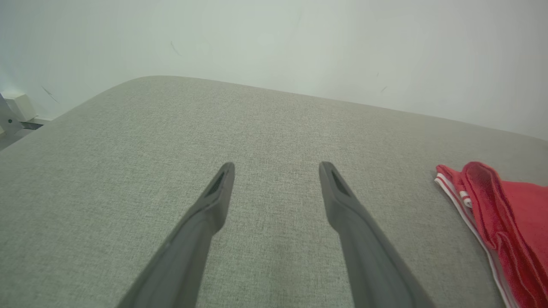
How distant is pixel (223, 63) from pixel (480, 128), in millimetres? My estimate is 633 mm.
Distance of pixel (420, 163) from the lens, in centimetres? It's about 27.0 cm away.
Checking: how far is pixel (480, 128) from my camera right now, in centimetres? Around 42.7 cm.
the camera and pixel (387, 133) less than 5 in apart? no
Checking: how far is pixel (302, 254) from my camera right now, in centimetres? Depth: 16.7 cm.
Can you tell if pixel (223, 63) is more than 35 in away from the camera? no
